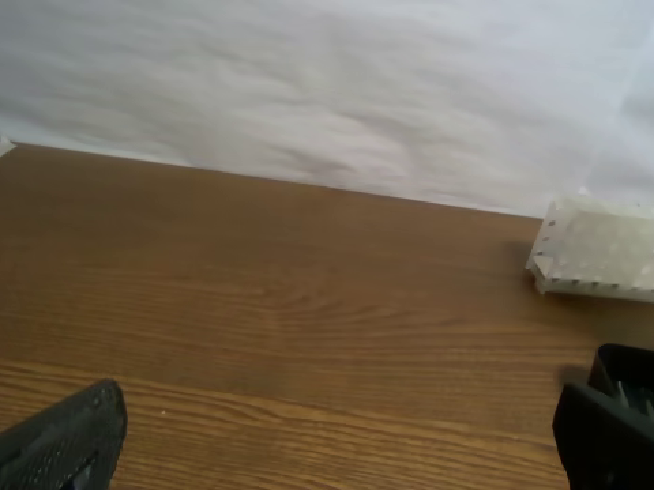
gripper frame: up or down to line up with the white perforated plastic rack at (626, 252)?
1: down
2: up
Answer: 1
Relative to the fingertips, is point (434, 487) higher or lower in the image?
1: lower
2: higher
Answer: 1
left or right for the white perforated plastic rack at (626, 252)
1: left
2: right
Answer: 2
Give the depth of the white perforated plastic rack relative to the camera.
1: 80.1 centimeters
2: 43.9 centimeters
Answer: 2
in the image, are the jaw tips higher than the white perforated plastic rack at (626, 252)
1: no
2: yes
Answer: 1
